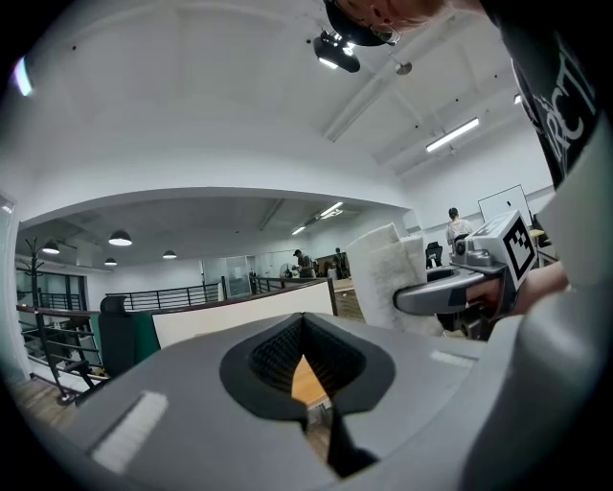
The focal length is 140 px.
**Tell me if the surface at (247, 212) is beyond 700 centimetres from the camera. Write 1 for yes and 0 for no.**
0

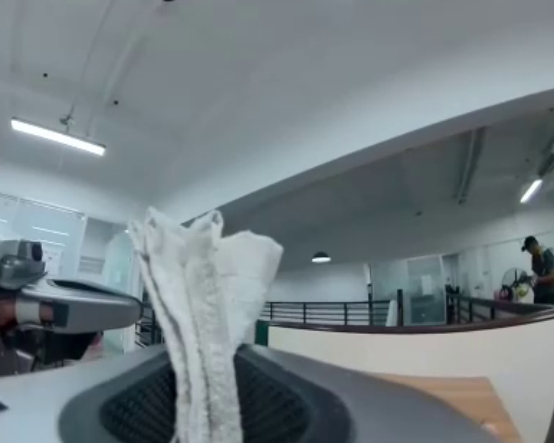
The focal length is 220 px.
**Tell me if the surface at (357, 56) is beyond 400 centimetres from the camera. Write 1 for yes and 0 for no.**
0

